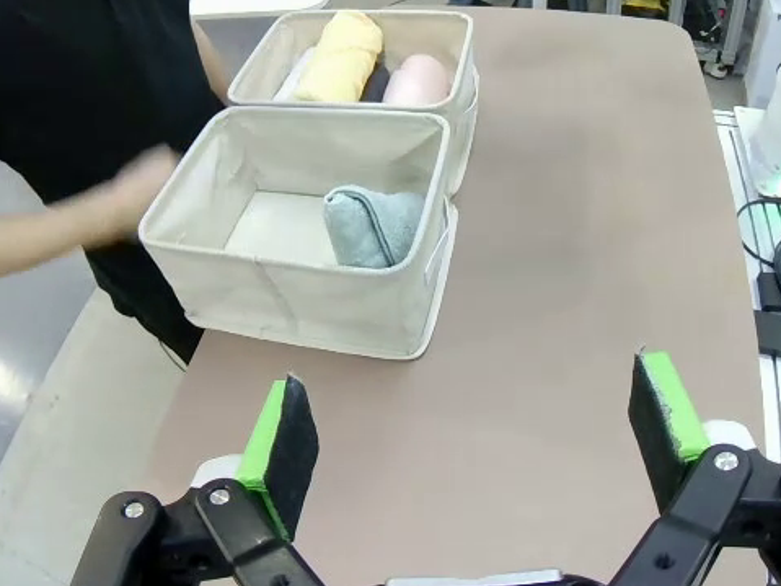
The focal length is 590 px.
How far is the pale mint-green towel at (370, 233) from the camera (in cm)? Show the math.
Real size ≈ 6.4 cm
Opposite edges: (367, 266), (375, 193)
Size in the image = sqrt((375 - 367)^2 + (266 - 193)^2) = 73 px
Depth = focal length * real size / size in the image = 590 * 6.4 / 73 = 51.7 cm
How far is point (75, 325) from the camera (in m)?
1.714
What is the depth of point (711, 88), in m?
2.303
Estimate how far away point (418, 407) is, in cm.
54.1
